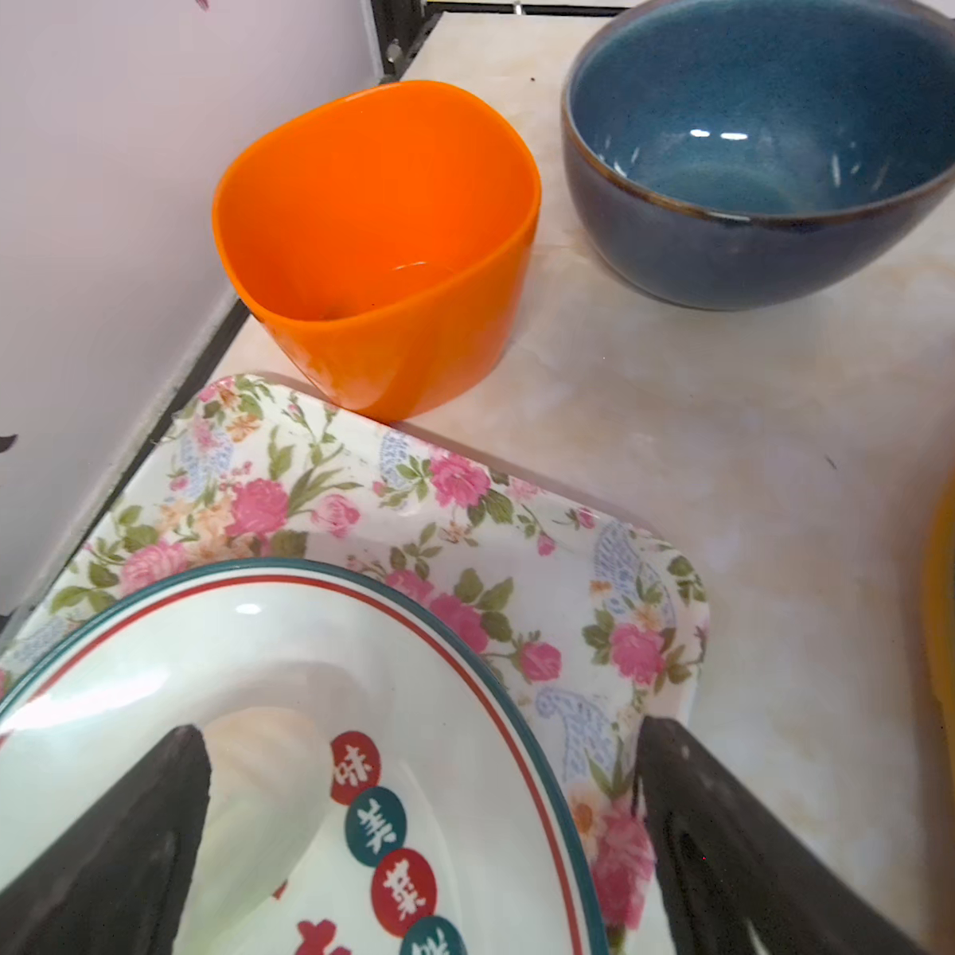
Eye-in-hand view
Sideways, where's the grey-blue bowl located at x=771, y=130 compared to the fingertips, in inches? right 6.3 in
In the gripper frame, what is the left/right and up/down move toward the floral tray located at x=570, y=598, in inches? right 2.1 in and down 1.4 in
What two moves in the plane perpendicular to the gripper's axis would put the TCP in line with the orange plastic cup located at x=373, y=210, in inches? left 0.7 in and up 2.8 in
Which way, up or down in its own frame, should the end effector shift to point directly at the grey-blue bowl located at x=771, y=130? up
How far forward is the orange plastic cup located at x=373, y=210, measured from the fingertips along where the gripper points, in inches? approx. 8.0 in
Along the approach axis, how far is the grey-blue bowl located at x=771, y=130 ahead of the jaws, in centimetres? approx. 21.3 cm
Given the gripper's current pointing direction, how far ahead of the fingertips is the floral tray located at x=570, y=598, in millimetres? approx. 82 mm
